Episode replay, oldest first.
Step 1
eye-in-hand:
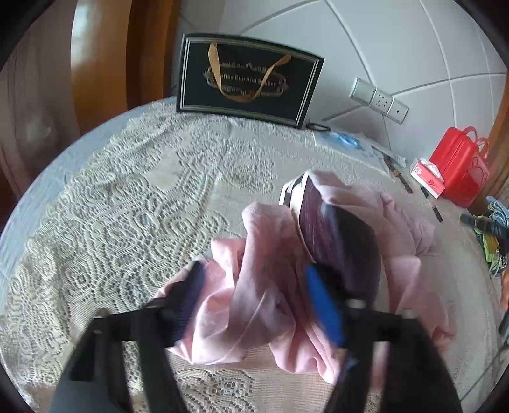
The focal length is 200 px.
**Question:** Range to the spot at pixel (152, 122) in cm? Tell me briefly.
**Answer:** Its depth is about 30.8 cm.

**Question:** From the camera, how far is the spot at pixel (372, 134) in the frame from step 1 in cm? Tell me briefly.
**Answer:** Its depth is about 60.5 cm.

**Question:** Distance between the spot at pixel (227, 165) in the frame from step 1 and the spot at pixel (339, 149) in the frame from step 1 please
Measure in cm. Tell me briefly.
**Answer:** 26.0 cm

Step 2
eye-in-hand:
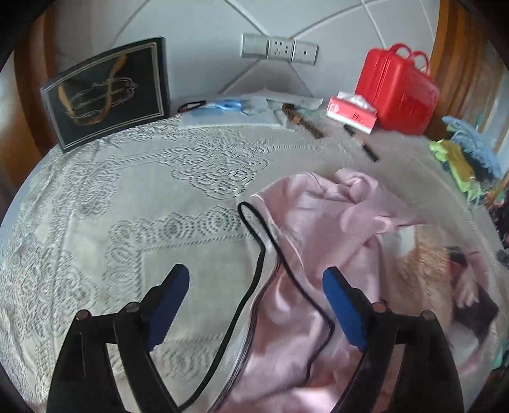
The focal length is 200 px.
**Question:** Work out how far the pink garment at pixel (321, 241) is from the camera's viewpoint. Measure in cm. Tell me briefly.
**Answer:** I'd estimate 19.6 cm.

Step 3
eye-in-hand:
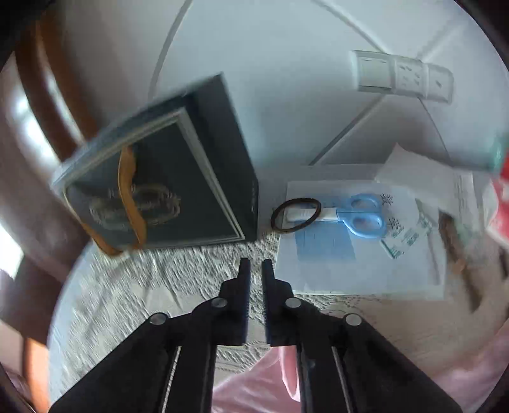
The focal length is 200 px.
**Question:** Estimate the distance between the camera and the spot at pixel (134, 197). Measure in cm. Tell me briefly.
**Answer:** That's 17.2 cm.

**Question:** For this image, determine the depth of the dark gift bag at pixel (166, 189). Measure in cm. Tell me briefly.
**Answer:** About 16.7 cm from the camera.

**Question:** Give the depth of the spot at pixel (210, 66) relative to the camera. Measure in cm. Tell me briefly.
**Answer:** That's 29.4 cm.

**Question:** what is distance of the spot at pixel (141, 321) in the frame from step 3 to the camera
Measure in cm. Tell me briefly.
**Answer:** Approximately 18.9 cm.

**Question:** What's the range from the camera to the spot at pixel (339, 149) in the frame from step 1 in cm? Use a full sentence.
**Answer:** The camera is 37.5 cm from the spot at pixel (339, 149) in the frame from step 1.

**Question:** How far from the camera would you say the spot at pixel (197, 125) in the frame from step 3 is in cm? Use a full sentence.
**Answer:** The camera is 13.2 cm from the spot at pixel (197, 125) in the frame from step 3.

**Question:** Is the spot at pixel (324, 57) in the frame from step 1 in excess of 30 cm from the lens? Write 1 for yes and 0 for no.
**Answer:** 1

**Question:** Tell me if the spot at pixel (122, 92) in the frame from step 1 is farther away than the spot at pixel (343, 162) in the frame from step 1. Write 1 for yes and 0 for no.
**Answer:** 1

